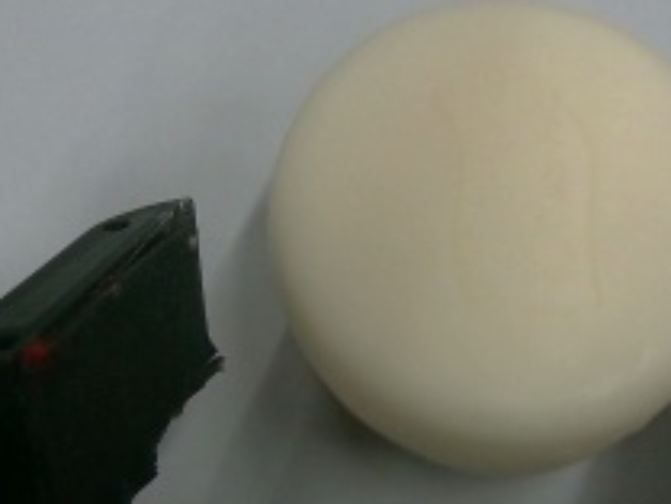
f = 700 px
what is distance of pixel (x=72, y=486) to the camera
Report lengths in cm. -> approximately 7.1 centimetres
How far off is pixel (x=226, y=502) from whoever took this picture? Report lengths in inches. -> approximately 4.7 inches
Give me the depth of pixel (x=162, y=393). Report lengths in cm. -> approximately 8.6 centimetres
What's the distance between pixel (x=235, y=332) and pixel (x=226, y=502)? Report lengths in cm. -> approximately 2.8 centimetres
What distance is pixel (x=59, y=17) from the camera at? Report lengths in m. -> approximately 0.153 metres
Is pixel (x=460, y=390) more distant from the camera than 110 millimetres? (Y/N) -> N
